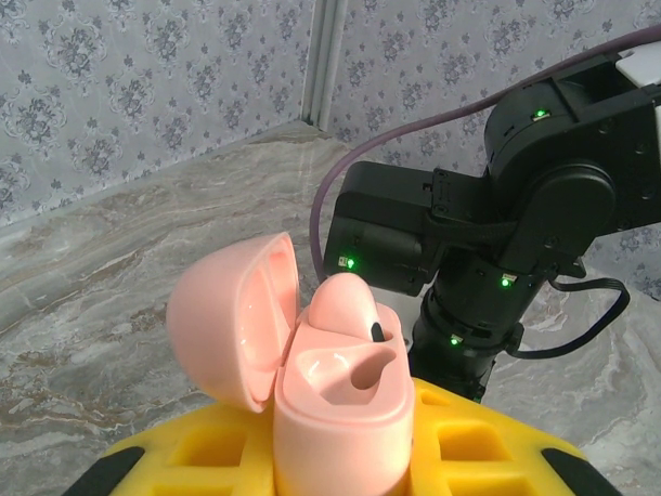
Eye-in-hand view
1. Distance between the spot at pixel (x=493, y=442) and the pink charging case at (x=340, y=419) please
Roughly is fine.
1 inch.
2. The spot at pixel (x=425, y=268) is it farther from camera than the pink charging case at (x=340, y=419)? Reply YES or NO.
YES.
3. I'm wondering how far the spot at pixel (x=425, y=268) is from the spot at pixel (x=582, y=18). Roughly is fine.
20 inches.
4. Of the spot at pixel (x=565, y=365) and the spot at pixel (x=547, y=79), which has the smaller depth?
The spot at pixel (x=547, y=79).
